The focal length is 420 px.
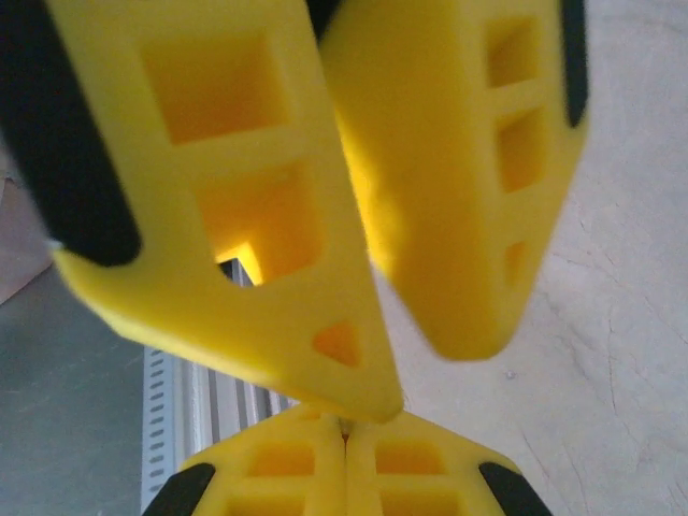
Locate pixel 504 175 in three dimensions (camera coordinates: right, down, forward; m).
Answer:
(0.025, -0.013, 0.063)

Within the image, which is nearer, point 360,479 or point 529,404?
point 360,479

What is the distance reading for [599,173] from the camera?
0.903 ft

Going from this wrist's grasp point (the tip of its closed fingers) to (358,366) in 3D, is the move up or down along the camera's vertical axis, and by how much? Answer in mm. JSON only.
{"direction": "up", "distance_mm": 23}

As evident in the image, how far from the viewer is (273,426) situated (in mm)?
76

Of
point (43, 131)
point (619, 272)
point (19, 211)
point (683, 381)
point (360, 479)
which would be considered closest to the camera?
point (43, 131)

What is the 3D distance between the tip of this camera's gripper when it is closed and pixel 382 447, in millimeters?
24

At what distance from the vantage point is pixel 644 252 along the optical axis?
0.247m

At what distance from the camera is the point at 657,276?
9.45 inches

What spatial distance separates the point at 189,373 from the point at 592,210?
13.73 inches

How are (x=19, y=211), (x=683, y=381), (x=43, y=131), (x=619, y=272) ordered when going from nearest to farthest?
(x=43, y=131) → (x=683, y=381) → (x=619, y=272) → (x=19, y=211)

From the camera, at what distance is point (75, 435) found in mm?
434

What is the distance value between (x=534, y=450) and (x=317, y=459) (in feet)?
0.723

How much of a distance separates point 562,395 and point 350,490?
228 millimetres

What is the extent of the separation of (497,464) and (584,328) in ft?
0.729

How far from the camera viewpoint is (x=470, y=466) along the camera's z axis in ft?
0.204

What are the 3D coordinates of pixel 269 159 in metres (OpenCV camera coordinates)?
(-0.007, -0.010, 0.041)

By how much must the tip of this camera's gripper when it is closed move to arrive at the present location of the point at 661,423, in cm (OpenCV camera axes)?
(16.5, 5.0, 12.4)

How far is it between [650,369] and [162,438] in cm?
37.3

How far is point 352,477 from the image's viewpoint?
6.0 cm

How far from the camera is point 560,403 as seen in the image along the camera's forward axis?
24.1 centimetres

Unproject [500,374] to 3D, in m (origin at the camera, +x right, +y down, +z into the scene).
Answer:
(0.100, 0.072, 0.262)

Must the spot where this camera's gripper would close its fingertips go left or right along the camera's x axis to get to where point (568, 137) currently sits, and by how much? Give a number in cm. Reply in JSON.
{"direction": "right", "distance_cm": 3.1}

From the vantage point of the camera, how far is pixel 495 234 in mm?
54

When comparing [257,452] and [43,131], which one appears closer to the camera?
[43,131]

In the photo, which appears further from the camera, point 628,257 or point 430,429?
point 628,257

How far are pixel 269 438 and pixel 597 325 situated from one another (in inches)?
9.40
